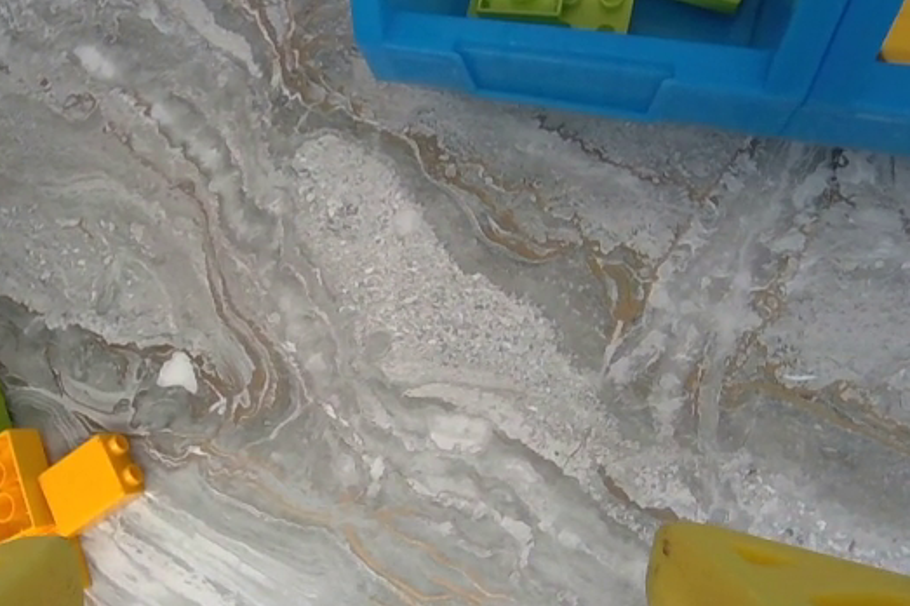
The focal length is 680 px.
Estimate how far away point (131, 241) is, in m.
0.339
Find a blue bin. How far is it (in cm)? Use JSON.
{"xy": [792, 67], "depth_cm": 20.1}
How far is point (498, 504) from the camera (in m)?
0.266
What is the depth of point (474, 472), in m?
0.271
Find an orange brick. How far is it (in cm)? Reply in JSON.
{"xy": [96, 478], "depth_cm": 30.4}
